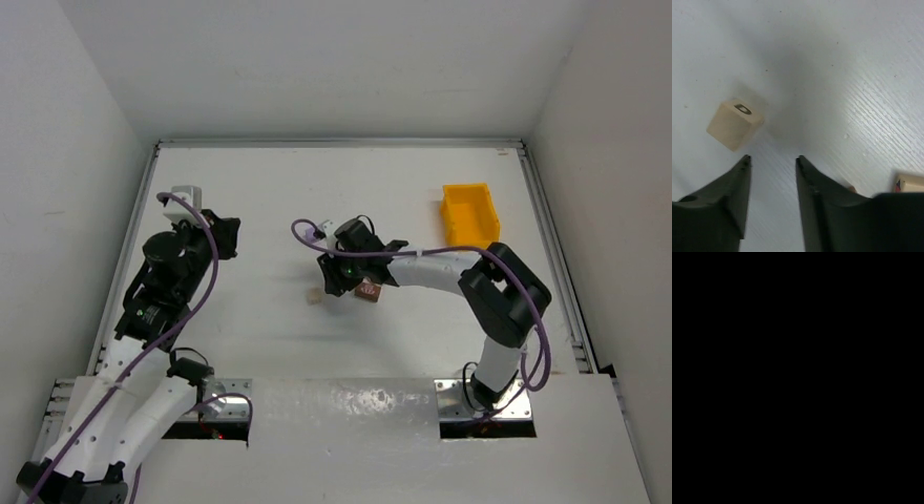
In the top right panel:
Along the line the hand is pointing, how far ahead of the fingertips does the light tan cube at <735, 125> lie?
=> 2.2 cm forward.
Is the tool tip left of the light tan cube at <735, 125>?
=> No
